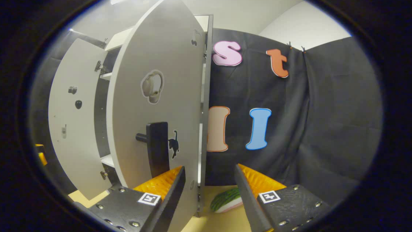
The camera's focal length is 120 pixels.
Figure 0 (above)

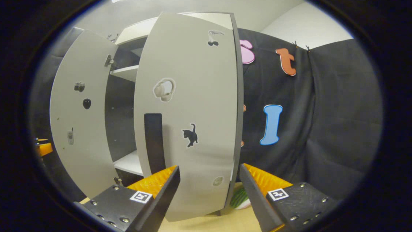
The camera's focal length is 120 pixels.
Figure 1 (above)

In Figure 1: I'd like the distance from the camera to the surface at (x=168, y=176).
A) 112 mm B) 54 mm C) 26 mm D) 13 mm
A)
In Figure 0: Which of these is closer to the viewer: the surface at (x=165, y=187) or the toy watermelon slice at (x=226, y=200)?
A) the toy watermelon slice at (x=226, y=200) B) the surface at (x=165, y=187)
B)
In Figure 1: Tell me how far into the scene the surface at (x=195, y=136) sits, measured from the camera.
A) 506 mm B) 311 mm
B)
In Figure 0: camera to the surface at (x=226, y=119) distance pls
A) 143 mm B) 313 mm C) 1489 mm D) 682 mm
D)
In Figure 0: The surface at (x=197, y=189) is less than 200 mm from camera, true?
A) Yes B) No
B)
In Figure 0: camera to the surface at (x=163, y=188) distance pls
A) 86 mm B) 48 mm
A)
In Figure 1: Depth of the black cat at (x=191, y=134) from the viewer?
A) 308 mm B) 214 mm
A)
